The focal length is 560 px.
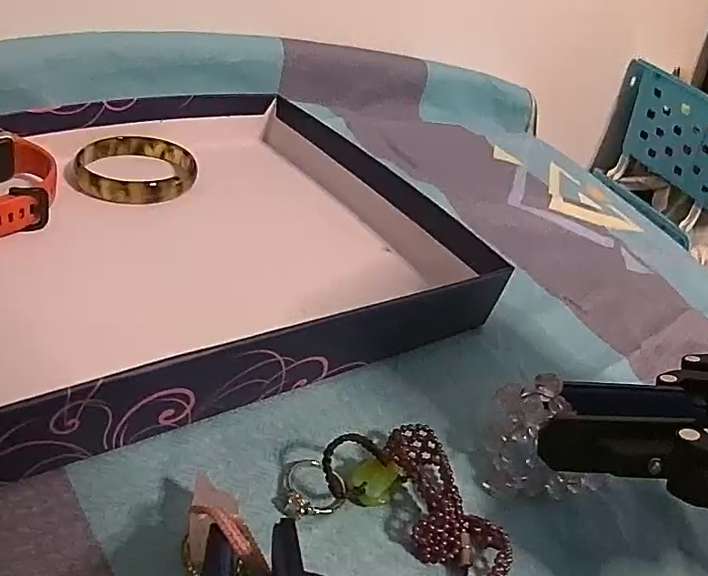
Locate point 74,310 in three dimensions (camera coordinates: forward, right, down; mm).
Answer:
(176, -96, 5)

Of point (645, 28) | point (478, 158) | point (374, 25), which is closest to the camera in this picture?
point (478, 158)

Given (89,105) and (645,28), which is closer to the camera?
(89,105)

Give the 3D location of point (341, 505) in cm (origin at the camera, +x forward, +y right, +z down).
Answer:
(15.0, -0.2, 6.1)

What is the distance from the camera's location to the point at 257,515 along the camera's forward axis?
13.8cm

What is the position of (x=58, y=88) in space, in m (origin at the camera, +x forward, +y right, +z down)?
(0.316, -0.184, -0.141)

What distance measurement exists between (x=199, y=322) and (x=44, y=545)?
0.096 m

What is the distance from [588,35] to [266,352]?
0.760 meters

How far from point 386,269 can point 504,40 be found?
1.564 ft

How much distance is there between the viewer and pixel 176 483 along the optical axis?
0.452 ft

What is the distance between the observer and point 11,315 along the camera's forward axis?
0.538ft

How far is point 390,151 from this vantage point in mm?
380

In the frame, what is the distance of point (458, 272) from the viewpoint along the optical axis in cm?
25.3

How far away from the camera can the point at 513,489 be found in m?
0.176

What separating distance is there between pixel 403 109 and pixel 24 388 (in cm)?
46.3

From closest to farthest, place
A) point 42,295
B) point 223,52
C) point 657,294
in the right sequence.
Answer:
point 42,295, point 657,294, point 223,52

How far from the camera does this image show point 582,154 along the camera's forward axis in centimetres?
87.7

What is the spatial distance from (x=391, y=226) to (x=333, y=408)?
125mm

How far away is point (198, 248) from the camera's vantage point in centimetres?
22.6

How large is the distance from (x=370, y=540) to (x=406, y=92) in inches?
18.34

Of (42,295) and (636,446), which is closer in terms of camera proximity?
(636,446)

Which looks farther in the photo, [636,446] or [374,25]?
[374,25]

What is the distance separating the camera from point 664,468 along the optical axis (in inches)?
5.68
